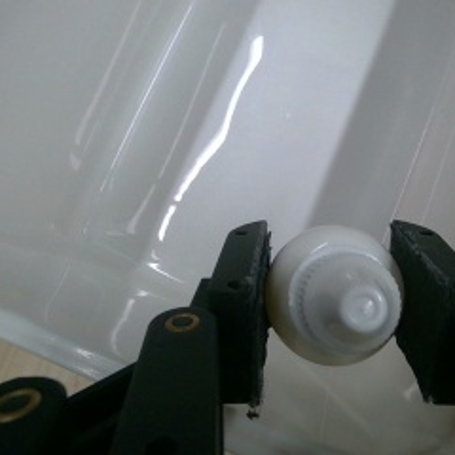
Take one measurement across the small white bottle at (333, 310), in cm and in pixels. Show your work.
Real span ≈ 3.0 cm
Endpoints: (333, 226), (333, 364)
Apparent span = 364 - 226 = 138 px
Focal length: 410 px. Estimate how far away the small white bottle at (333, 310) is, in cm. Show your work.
Distance from the camera = focal length × real span / apparent span = 410 × 3.0 / 138 = 8.9 cm
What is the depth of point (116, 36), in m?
0.23
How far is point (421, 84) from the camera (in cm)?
23.0
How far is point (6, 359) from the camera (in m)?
0.21
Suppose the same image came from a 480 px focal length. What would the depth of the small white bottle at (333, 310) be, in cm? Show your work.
Distance from the camera = focal length × real span / apparent span = 480 × 3.0 / 138 = 10.4 cm
